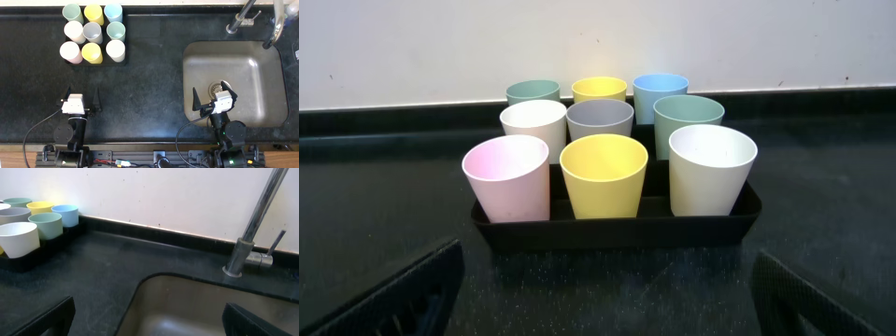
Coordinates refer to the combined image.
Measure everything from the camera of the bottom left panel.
Depth estimate for the chrome tap at (253, 228), please.
(A) 33.7 cm (B) 66.7 cm (C) 47.4 cm
A
How far to the side of the end effector does the chrome tap at (253, 228) lie?
(A) 22.6 cm right (B) 22.6 cm left
A
